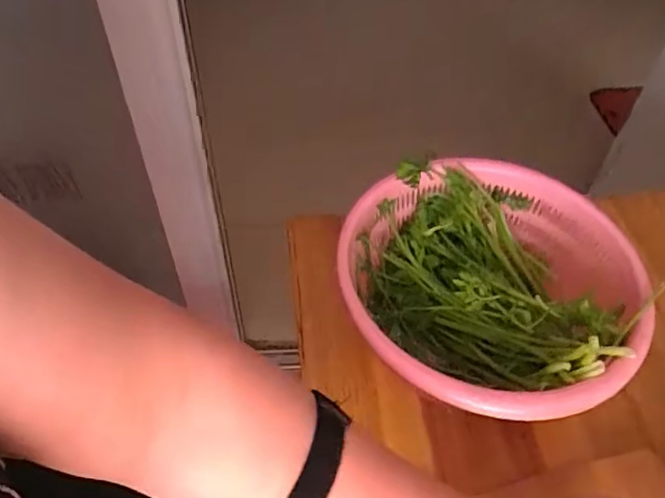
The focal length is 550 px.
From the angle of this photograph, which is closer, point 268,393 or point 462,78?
point 268,393

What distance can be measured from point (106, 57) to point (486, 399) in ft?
1.614

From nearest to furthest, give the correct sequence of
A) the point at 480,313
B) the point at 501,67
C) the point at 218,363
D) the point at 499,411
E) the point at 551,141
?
the point at 218,363, the point at 499,411, the point at 480,313, the point at 501,67, the point at 551,141

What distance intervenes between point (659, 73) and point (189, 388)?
1225 mm

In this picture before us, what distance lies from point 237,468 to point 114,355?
0.083 m

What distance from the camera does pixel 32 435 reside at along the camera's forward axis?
212 millimetres

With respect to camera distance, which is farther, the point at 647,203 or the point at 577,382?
the point at 647,203

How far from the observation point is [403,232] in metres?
0.559

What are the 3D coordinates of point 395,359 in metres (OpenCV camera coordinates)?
(0.047, 0.082, 0.411)

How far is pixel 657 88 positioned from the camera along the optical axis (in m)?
1.158

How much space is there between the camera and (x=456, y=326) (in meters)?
0.503

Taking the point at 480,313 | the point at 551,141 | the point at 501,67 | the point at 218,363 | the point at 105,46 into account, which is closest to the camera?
the point at 218,363

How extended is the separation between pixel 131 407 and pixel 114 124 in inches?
18.88

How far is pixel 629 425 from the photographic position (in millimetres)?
512

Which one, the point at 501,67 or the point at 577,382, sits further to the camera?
the point at 501,67

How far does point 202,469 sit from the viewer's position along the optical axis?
261mm

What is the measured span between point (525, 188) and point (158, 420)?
1.411 ft

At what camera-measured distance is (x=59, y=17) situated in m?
0.530

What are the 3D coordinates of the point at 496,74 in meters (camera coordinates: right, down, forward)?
(0.300, -0.321, 1.026)

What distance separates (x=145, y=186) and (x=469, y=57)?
592 mm

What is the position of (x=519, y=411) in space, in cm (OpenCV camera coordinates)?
(12.9, 11.3, 38.9)

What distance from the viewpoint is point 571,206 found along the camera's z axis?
520 mm

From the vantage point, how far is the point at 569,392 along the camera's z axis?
39.4 cm
